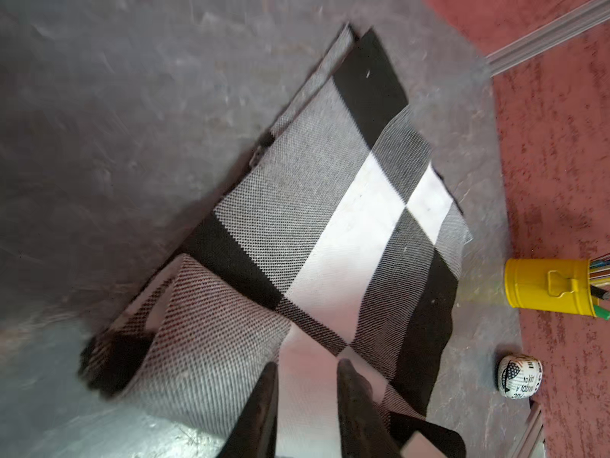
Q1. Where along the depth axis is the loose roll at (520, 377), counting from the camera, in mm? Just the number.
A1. 412

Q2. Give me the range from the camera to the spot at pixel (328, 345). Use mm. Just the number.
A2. 212

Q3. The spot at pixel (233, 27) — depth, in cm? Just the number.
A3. 19.5

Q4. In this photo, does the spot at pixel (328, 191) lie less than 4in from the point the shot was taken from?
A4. no

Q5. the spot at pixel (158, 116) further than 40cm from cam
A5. no

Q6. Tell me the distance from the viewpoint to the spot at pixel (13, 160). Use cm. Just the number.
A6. 12.0

